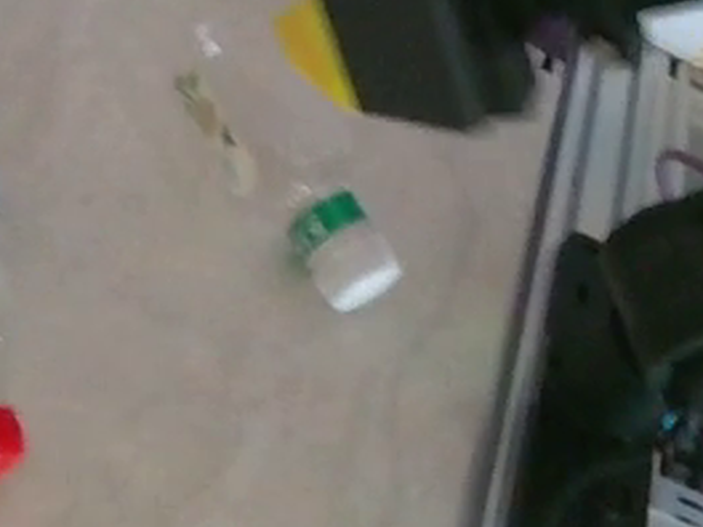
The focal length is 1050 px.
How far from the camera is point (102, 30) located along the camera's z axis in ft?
1.89

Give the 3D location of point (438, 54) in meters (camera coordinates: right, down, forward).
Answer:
(0.022, -0.052, 0.257)

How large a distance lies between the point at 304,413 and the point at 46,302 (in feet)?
0.42

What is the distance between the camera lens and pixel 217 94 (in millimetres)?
582

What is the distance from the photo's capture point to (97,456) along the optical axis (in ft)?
1.49

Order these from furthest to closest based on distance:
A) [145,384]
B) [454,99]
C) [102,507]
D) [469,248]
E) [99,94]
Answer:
1. [469,248]
2. [99,94]
3. [145,384]
4. [102,507]
5. [454,99]

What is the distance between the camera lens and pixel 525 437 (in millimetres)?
535

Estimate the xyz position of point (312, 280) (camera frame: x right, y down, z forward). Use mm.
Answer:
(-19, 8, 542)

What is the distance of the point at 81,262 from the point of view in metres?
0.50

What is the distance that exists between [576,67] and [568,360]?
26.0 cm

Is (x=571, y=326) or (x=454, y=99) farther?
(x=571, y=326)

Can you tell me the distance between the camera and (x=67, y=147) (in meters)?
0.53

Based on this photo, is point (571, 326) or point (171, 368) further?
point (571, 326)

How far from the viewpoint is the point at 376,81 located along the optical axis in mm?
268

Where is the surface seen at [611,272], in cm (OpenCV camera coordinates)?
(11.8, 0.4, 47.6)

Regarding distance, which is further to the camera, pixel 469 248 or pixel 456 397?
pixel 469 248

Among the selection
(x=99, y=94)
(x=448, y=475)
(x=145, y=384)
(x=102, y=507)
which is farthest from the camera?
(x=99, y=94)

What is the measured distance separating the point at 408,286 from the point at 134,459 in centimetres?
17.5

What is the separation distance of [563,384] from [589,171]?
18.0 cm

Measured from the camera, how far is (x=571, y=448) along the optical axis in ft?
1.74

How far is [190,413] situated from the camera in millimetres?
480

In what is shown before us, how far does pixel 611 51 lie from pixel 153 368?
28.7 cm

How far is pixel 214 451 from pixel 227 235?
11.4 centimetres
